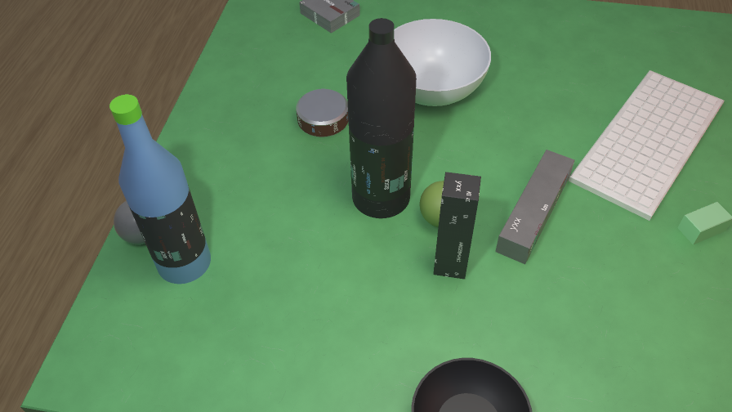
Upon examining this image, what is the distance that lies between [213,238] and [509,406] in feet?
1.550

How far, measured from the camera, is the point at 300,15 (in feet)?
4.435

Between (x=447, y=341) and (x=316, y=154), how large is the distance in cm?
38.0

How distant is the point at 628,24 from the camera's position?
131.8 centimetres

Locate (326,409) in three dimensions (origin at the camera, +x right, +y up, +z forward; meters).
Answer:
(-0.048, -0.247, 0.859)

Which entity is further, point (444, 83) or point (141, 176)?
point (444, 83)

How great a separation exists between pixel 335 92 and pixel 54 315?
1076mm

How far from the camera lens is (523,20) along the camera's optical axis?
1.330 metres

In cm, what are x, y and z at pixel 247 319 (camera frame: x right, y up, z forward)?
(-15.8, -15.0, 93.9)

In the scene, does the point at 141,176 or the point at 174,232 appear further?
the point at 174,232

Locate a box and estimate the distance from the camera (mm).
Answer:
(534, 207), 1000 mm

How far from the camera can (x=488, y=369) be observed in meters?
0.858

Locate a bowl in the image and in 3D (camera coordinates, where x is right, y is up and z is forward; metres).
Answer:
(444,59), at (0.137, 0.258, 1.242)

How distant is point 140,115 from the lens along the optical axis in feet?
2.543

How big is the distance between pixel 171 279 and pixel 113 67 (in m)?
1.641

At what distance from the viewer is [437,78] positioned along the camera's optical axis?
1227mm

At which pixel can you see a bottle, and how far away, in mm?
[159, 199], 837 mm

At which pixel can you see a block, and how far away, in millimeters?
[705, 222], 987 millimeters

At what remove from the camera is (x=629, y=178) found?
1064 mm

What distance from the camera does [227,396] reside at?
0.872 metres

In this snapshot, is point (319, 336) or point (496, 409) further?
point (319, 336)
